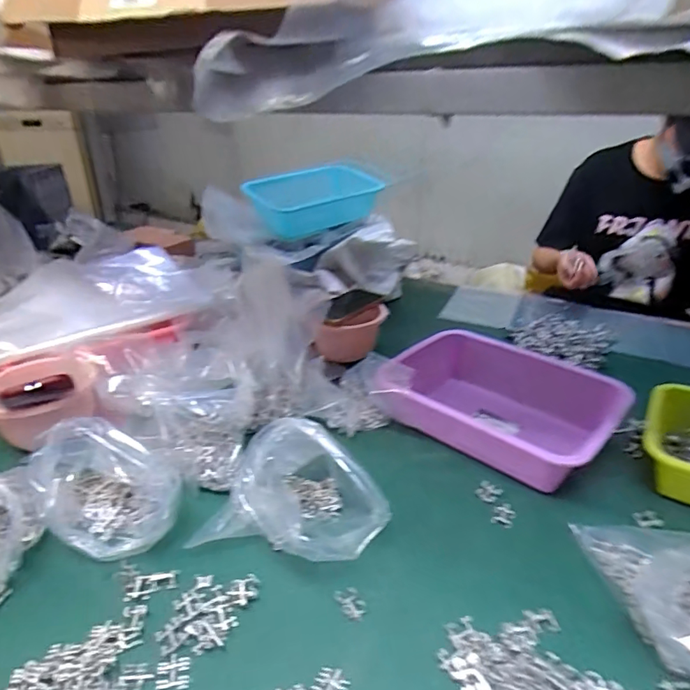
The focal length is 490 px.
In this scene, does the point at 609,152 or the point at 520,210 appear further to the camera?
the point at 520,210

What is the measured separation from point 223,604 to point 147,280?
67.1 cm

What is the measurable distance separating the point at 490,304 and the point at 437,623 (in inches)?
29.72

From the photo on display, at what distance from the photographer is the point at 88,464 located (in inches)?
21.47

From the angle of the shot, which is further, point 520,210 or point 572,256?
point 520,210

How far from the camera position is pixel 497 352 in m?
0.77

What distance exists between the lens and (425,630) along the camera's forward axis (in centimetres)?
44.7

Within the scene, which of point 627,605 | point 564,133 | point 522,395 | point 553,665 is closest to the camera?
point 553,665

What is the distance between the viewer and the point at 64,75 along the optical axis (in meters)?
0.52

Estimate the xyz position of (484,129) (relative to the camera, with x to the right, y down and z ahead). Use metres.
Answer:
(0.417, -0.645, 1.462)

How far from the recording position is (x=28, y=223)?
4.152 feet

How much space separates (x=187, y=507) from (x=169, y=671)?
18.3 cm

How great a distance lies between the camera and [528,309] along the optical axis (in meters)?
1.05

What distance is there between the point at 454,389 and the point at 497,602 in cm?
35.8

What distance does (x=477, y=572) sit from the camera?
50.4cm

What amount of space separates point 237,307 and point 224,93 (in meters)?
0.48

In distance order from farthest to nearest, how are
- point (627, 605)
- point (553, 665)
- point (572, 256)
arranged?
point (572, 256)
point (627, 605)
point (553, 665)

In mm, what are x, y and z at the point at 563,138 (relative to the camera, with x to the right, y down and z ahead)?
(677, -640, 1514)

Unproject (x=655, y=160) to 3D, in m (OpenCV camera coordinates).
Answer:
(0.604, -0.359, 0.948)

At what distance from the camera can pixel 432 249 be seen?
2075 millimetres

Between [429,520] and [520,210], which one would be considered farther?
[520,210]

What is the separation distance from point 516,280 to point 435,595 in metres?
1.42

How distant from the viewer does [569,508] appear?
0.57 metres
